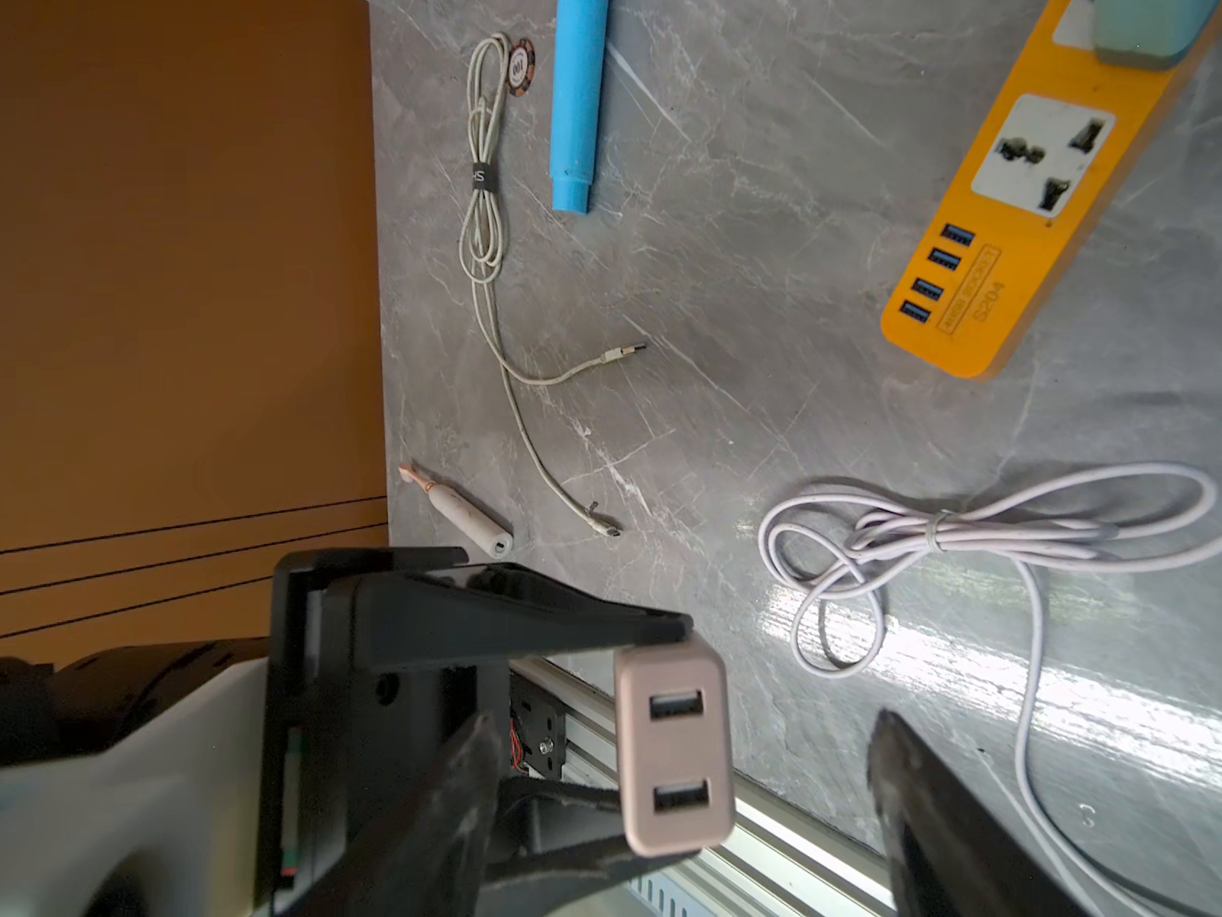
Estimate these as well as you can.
Would you mind estimating how wide the pink two-port USB adapter is (centimetres)? Just the number.

2.7

I want to know how far the pink two-port USB adapter is from the camera. Give it in centimetres. Just the number.

11.8

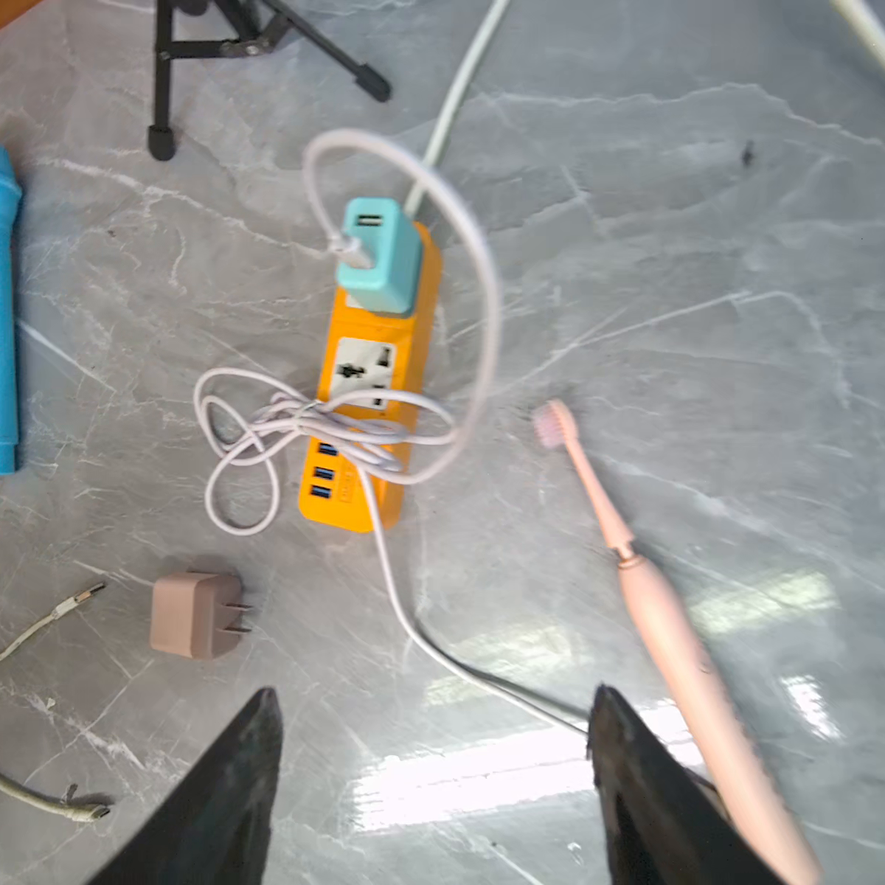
Would you mind estimating how wide the pink plug is (centimetres)? Just the number.

5.1

I want to know how far the orange power strip is from the camera. Give it in centimetres. Just the number.

26.4

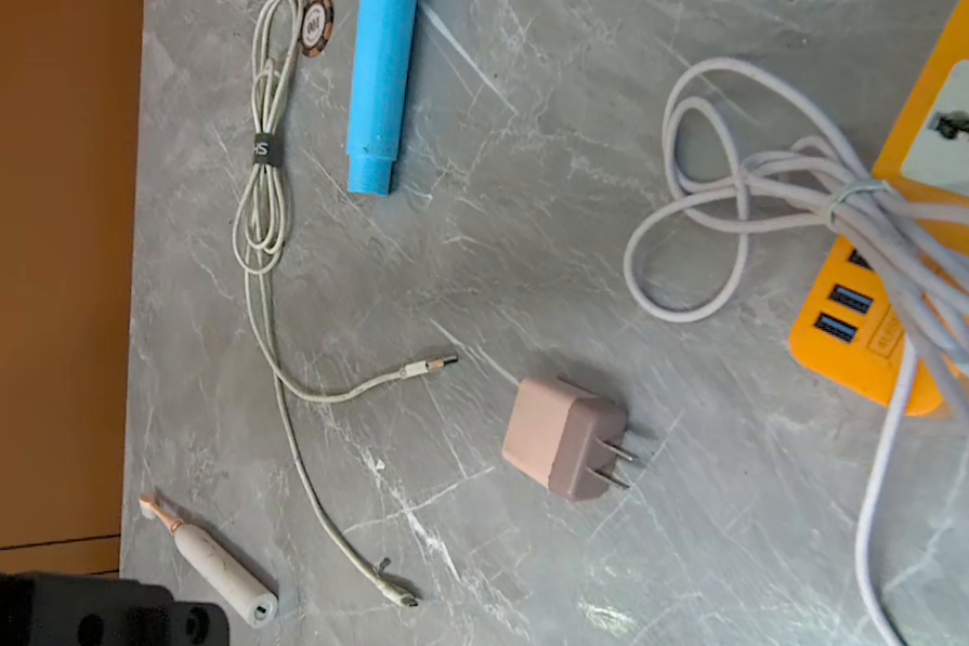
Would you mind estimating how wide the pink wall adapter is (centimetres)? Just the number.

5.1

I want to know how far the pink wall adapter is from the camera. Give it in centimetres. Just the number.

31.6

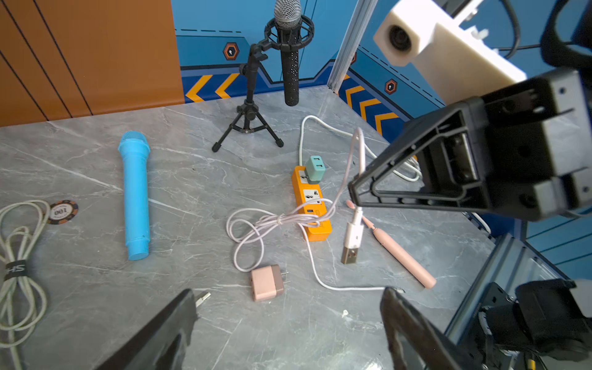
I want to know how far the poker chip is from the camera. Give it in centimetres. Just the number.

32.4

